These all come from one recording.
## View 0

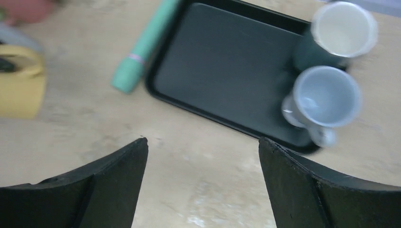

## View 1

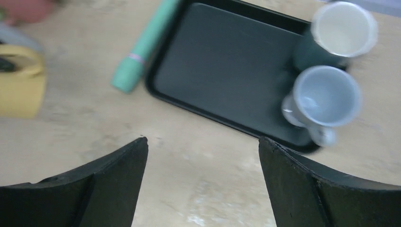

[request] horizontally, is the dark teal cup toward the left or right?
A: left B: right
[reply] B
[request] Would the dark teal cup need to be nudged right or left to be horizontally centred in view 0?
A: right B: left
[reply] B
